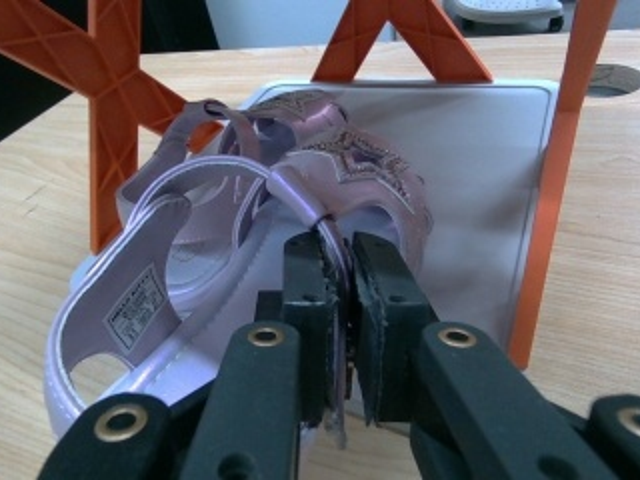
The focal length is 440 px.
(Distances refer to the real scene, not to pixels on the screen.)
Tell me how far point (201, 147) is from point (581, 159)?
0.817ft

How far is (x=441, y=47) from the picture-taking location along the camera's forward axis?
12.13 inches

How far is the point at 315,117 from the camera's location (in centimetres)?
23.3

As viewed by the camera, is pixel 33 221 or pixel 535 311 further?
pixel 33 221

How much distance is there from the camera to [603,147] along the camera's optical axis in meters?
0.258

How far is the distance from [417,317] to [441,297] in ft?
0.403

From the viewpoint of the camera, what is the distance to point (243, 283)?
0.155m

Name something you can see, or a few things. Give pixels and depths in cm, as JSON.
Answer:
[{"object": "grey base plate", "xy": [479, 181], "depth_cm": 24.3}, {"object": "lilac sandal", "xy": [137, 301], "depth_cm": 13.9}]

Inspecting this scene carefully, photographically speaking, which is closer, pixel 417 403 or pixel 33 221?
pixel 417 403

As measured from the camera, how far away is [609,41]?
0.345 meters

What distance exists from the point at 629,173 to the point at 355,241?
0.205m

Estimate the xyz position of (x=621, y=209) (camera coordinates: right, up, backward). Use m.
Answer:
(0.149, 0.015, -0.222)

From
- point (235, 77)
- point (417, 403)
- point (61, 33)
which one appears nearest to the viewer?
point (417, 403)

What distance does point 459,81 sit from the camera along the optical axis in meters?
0.321

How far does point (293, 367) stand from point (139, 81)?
260 millimetres

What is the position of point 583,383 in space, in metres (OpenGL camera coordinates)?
(0.097, -0.053, -0.165)

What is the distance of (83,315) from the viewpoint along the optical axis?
11.3 cm

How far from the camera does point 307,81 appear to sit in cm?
37.8
